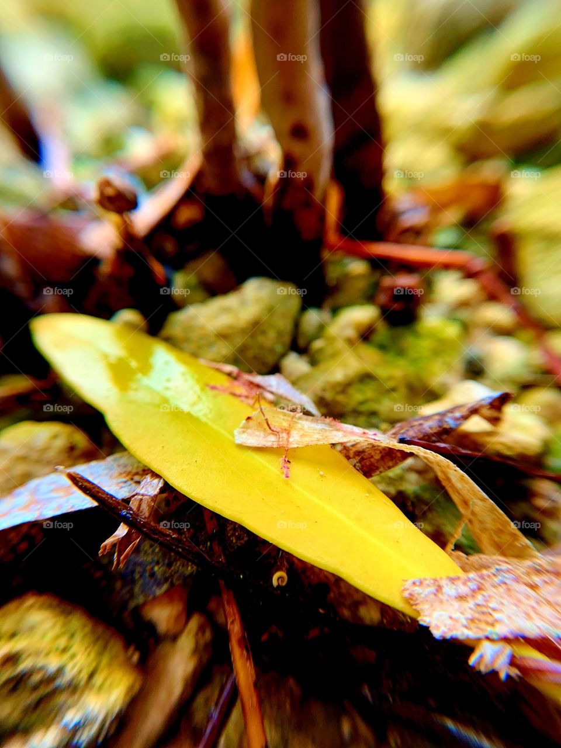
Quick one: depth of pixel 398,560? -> 1.2 in.
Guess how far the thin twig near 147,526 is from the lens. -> 1.2 in.
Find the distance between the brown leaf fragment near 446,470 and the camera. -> 1.4 in.
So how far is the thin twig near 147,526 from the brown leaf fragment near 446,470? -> 1.1 in.
